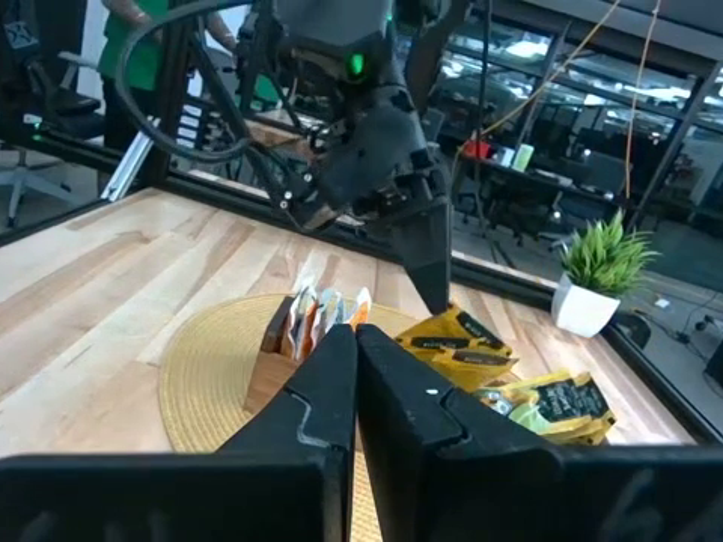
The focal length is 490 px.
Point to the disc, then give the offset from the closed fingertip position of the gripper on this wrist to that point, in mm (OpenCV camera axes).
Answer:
(207,378), offset (-119, 64, 257)

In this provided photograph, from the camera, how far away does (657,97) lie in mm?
3997

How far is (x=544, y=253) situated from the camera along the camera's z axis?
441.9 cm

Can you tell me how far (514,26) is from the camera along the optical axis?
3.931 m

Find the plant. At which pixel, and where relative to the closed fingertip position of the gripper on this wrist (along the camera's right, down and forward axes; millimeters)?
(598, 271), offset (310, -18, 565)

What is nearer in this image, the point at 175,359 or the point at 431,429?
the point at 431,429

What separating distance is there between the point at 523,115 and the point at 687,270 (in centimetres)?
196.2

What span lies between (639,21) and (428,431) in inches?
184.77

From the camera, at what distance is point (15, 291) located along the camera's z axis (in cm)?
38.4

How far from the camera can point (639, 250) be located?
673mm

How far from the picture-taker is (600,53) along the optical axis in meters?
3.941

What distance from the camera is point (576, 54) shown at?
3.946 meters

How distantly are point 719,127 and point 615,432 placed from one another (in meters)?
4.652

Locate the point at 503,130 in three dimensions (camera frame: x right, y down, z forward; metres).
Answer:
(1.160, -1.163, 4.153)

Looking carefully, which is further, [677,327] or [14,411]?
[677,327]

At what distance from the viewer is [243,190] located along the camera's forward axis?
790 mm

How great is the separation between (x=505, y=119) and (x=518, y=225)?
89.8 centimetres

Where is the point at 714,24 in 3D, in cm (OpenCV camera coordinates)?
(256.1, -179.7, 379.8)

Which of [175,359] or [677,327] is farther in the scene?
[677,327]
